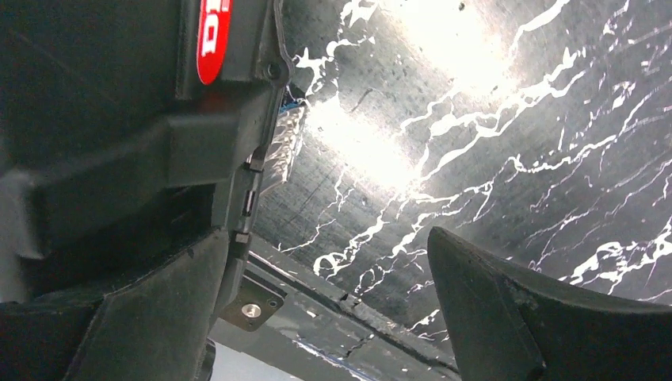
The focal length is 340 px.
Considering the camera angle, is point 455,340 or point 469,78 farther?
point 469,78

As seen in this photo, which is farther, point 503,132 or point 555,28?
point 503,132

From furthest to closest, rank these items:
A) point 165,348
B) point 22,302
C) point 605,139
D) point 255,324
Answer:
point 255,324, point 605,139, point 165,348, point 22,302

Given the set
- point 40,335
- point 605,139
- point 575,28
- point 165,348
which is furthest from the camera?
point 605,139

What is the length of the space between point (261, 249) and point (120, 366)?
255 millimetres

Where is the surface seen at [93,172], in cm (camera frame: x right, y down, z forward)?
(-5.4, -0.5, 7.8)

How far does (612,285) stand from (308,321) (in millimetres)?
322

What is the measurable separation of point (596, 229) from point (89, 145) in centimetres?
38.8

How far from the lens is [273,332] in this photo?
0.390 metres

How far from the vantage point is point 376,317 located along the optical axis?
380 millimetres

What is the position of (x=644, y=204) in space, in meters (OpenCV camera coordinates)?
(0.280, 0.009, 0.301)

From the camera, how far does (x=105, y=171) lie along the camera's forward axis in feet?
0.266

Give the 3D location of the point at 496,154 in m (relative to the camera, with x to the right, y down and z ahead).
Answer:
(0.136, -0.032, 0.279)

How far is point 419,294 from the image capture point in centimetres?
35.9

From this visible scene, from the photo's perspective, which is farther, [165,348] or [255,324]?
[255,324]

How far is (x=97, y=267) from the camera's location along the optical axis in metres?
0.091

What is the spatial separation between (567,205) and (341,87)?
0.228m

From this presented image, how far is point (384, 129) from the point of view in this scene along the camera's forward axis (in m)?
0.270

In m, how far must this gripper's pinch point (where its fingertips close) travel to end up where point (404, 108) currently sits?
0.151

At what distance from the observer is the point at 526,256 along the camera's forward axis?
33.2 cm

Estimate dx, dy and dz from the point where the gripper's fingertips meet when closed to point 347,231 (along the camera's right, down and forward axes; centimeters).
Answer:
(1.9, 1.7, 17.0)

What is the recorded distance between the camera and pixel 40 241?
7.2 centimetres

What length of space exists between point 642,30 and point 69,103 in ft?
1.073

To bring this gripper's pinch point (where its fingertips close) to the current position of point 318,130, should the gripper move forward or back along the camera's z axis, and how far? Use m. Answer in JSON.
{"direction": "forward", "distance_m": 0.121}

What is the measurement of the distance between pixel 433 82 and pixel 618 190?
0.197 metres

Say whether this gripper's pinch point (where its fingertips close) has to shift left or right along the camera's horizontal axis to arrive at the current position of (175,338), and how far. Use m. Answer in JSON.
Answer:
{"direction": "left", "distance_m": 0.045}

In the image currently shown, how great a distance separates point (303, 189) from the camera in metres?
0.297
